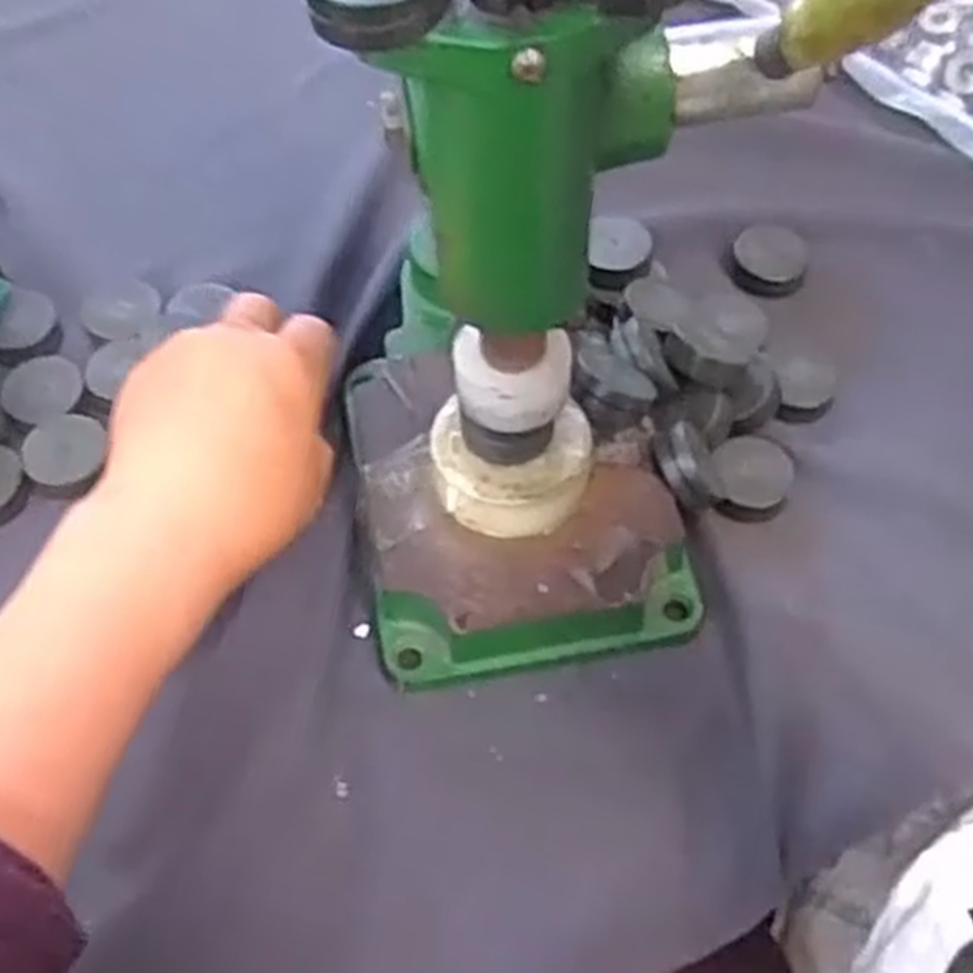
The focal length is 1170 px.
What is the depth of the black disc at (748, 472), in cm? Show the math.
Edges: (753, 434), (753, 521)
True span ≈ 3.4 cm
Span in pixels = 521 − 434 = 87 px
Distance = focal length × true span / span in pixels = 1170 × 3.4 / 87 = 45.7 cm
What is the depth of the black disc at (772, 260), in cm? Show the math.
Edges: (726, 257), (808, 257)
True span ≈ 3.7 cm
Span in pixels = 808 − 726 = 82 px
Distance = focal length × true span / span in pixels = 1170 × 3.7 / 82 = 52.8 cm
